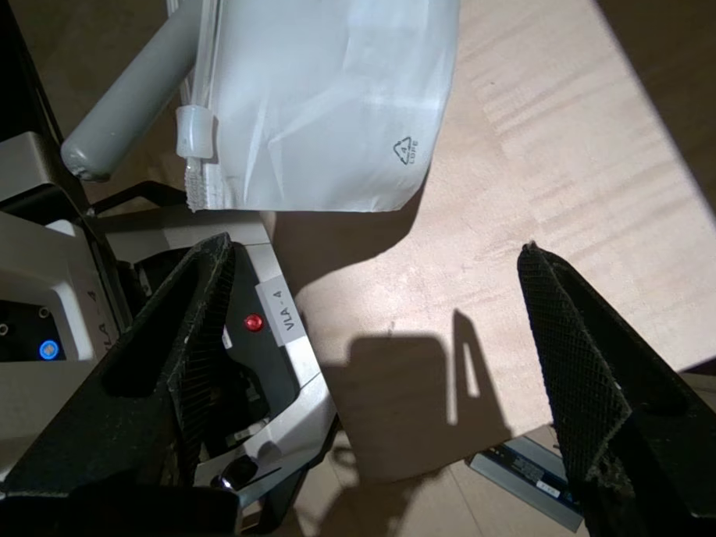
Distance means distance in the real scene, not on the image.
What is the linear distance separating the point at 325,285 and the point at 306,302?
0.02m

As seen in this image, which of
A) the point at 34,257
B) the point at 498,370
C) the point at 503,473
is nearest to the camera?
the point at 498,370

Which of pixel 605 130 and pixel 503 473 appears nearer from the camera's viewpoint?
pixel 605 130

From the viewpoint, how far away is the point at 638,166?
26.1 cm

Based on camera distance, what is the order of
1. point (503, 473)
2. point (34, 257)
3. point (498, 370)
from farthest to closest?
1. point (503, 473)
2. point (34, 257)
3. point (498, 370)

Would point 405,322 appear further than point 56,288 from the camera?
No

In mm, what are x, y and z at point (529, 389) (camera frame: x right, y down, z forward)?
(83, 59, 248)

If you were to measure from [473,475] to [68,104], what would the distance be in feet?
3.92

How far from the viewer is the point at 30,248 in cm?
34.3

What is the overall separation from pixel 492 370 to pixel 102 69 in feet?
4.01

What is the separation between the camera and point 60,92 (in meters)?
1.15

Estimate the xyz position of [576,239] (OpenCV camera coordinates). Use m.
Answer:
(0.109, -0.015, 0.257)

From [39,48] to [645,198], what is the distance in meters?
1.38

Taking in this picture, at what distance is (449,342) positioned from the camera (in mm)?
253

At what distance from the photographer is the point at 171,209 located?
0.82 meters

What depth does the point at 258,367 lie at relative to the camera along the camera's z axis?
0.77 metres

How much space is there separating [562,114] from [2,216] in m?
0.35

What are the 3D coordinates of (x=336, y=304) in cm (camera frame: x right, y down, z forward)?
(-1.2, 1.8, 26.2)

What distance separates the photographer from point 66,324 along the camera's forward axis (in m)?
0.38

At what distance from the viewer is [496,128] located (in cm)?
26.7

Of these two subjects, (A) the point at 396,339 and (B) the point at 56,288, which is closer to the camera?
(A) the point at 396,339

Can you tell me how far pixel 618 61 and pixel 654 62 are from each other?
0.02 meters

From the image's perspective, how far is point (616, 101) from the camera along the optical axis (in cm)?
26.6
